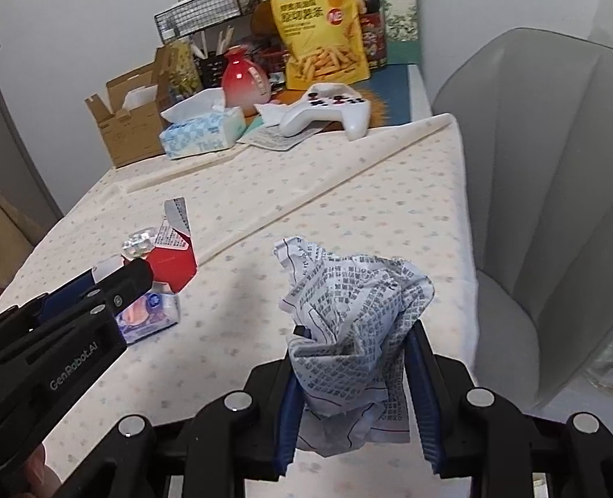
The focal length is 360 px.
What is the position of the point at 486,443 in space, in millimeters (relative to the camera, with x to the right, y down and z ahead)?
(35, 40, 58)

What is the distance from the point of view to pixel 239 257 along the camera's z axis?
392 millimetres

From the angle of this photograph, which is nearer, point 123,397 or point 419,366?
point 419,366

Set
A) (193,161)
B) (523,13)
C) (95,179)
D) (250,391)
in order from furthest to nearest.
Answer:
1. (95,179)
2. (523,13)
3. (193,161)
4. (250,391)

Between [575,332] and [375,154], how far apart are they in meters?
0.378

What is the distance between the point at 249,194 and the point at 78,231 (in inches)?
13.52

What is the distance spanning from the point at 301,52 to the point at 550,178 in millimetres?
570

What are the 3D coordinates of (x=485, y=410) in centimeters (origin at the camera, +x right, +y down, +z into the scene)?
(3.8, 3.6, 6.7)

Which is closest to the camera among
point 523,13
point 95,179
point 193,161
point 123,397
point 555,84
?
point 123,397

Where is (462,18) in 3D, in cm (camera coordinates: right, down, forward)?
(39.0, -60.9, 74.1)

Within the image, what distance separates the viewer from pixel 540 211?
0.493m

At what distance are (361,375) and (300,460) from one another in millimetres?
171

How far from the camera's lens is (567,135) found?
1.364 feet

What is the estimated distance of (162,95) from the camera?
0.629 m

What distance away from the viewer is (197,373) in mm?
294

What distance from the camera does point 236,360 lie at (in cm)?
29.6

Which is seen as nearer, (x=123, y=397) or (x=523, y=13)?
(x=123, y=397)

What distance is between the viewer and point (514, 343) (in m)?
0.526

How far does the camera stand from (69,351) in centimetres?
9.7

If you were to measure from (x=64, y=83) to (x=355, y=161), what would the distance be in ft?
4.618

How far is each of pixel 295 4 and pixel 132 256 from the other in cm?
60.6

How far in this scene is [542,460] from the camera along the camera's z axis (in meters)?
0.056

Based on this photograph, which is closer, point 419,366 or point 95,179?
point 419,366
